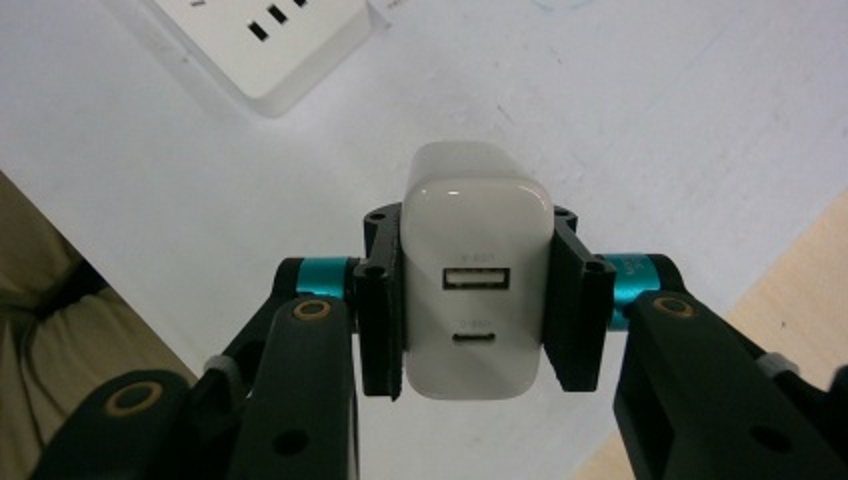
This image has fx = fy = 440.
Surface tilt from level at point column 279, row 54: 1°
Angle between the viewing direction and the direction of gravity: 5°
